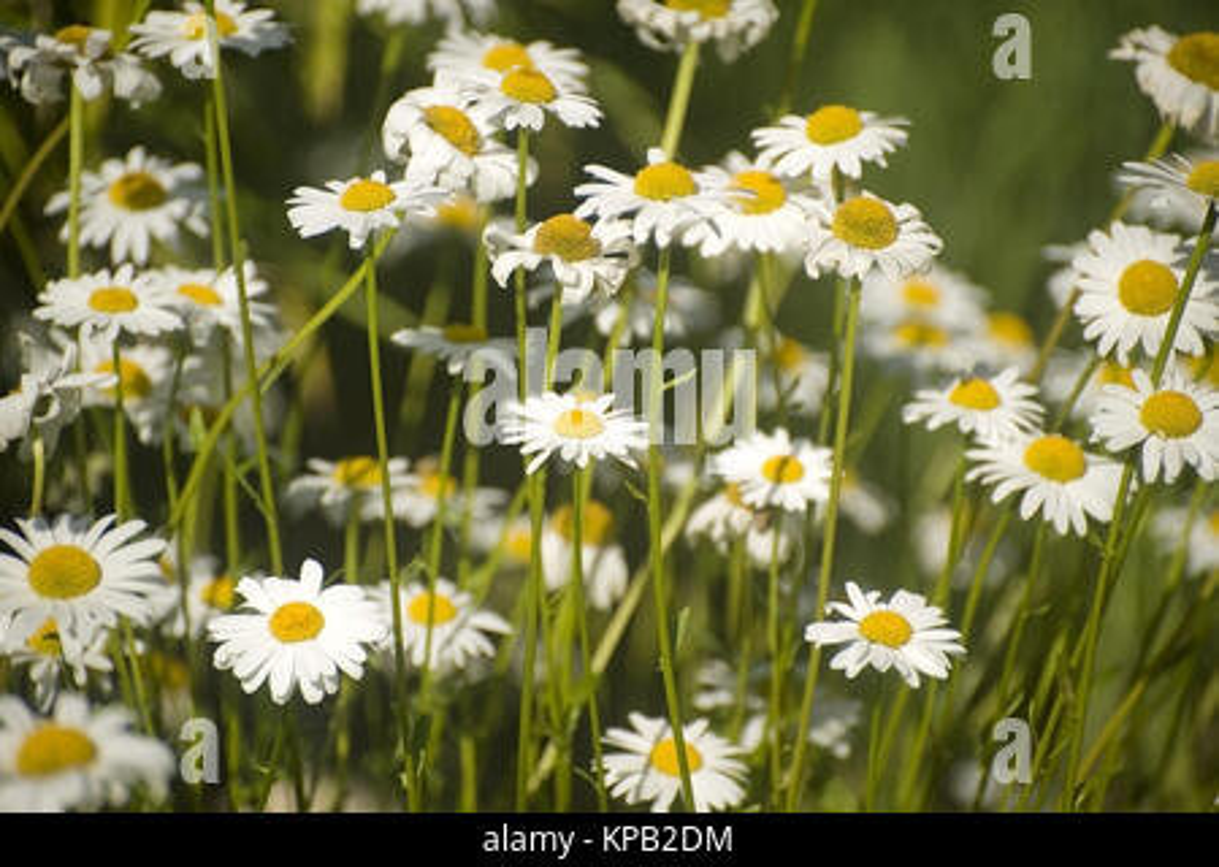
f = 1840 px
**In the real world, how long is the yellow pollen disc at pixel column 55, row 751?**
around 0.6 in

**Estimate the camera's range to the yellow pollen disc at pixel column 55, row 751.**
Roughly 14.0 in.

